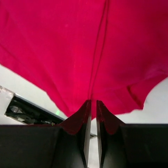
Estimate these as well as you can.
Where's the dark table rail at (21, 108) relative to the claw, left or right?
left

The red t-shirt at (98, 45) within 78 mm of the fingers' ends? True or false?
true

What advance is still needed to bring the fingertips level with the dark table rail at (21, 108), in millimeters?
approximately 65 mm

